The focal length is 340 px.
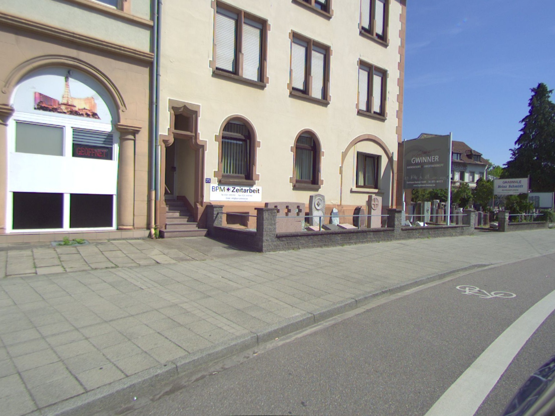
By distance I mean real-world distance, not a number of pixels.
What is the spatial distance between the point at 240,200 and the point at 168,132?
3087 mm

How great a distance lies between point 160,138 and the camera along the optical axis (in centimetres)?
1146

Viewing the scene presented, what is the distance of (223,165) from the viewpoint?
1160 cm

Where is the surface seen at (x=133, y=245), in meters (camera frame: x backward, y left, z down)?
(-8.15, 3.46, 0.86)

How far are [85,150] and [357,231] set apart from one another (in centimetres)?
785

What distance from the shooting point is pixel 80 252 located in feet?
22.8

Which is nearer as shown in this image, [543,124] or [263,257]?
[263,257]

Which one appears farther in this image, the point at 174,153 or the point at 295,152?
the point at 295,152

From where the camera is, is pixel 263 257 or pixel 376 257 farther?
pixel 376 257

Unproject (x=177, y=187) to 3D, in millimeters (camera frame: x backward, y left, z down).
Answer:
(-10302, 3025, -590)

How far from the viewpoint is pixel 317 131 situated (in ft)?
44.1

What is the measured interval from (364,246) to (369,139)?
696cm

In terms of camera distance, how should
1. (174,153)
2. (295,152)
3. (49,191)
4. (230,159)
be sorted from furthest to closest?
1. (295,152)
2. (230,159)
3. (174,153)
4. (49,191)

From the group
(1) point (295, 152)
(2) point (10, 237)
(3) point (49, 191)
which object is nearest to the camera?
(2) point (10, 237)

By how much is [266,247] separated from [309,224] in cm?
356

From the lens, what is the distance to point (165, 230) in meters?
9.60

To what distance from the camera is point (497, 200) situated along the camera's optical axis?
23606 mm

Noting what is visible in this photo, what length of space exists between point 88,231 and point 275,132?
6.71 m

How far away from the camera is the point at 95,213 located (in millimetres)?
8774

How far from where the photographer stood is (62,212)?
8.39 meters

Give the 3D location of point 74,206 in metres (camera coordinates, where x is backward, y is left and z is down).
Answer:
(-8.54, 5.15, -0.05)

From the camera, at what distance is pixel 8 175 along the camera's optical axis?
7.67 meters

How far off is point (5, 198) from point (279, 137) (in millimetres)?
8119
